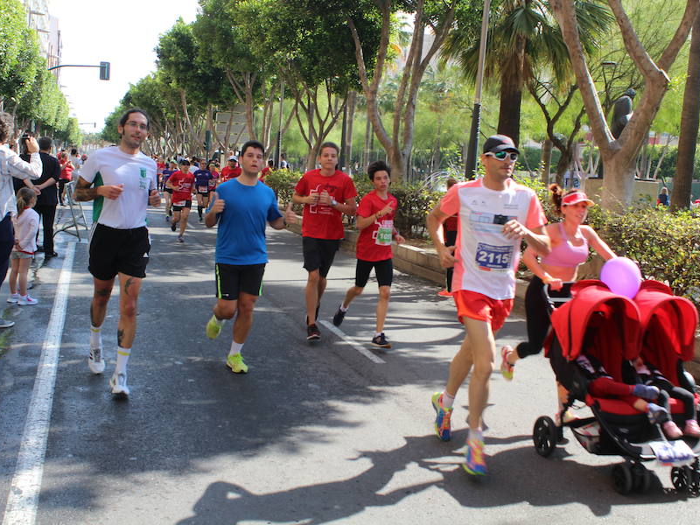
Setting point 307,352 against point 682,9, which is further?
point 682,9

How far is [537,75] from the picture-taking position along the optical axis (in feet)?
78.6

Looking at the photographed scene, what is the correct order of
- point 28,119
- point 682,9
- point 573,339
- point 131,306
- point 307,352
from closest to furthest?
point 573,339 < point 131,306 < point 307,352 < point 682,9 < point 28,119

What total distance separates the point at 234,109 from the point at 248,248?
3944cm

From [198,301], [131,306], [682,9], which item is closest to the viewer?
[131,306]

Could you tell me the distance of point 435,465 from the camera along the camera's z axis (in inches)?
173

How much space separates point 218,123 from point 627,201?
4076 cm

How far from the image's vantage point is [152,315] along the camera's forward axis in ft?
26.8

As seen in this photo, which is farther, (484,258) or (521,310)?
(521,310)

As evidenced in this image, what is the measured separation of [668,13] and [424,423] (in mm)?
24329

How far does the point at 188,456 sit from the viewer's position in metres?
4.32

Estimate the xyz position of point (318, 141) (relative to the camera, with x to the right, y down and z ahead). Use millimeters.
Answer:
(-1248, -4864, 30210)

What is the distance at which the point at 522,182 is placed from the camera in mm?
11358

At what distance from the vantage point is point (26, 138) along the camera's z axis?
807 centimetres

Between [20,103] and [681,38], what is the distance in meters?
50.6

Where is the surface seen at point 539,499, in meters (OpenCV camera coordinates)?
(1.01, 1.26, 4.00)

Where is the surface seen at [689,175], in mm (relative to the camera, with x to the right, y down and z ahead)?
(6519, -1674, 14530)

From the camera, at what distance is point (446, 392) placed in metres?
4.75

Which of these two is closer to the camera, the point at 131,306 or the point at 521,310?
the point at 131,306

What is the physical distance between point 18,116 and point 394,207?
186 ft

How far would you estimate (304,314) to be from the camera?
8.72 meters

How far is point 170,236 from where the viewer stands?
1686cm

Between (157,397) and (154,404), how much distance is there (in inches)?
6.4
